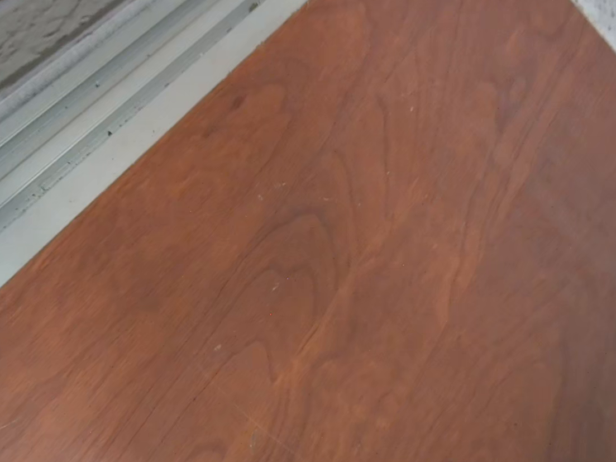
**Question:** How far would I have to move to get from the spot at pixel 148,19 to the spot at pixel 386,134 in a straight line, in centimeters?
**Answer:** roughly 16.4cm

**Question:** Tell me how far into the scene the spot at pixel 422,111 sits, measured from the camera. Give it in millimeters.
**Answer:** About 276mm.

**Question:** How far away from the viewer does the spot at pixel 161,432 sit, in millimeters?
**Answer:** Around 158mm.

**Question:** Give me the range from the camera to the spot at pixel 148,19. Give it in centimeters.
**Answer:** Close to 23.0cm.

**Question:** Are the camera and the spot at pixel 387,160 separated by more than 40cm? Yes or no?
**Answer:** no

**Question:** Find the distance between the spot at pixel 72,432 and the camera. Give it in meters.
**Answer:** About 0.144m from the camera.

